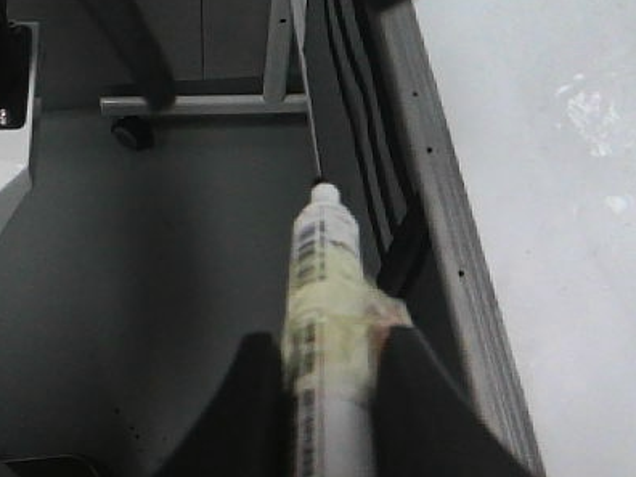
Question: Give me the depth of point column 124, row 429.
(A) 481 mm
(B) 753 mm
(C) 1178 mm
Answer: (C)

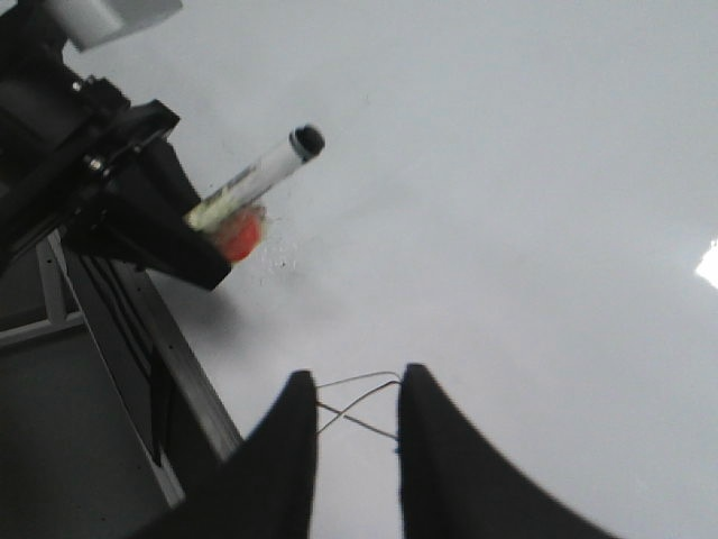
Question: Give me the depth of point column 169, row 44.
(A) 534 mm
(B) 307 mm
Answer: (A)

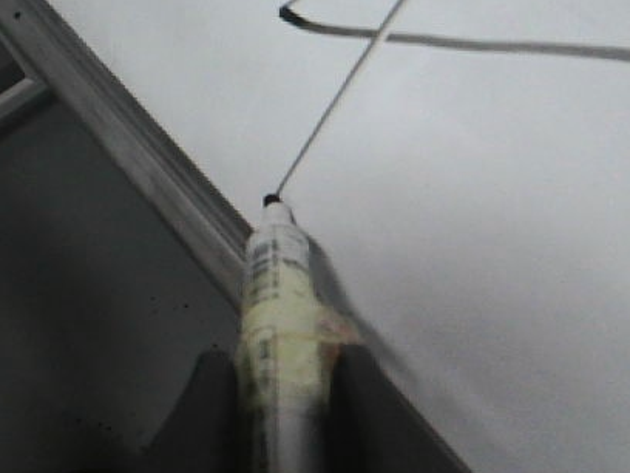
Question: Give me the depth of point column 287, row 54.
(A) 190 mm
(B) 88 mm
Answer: (A)

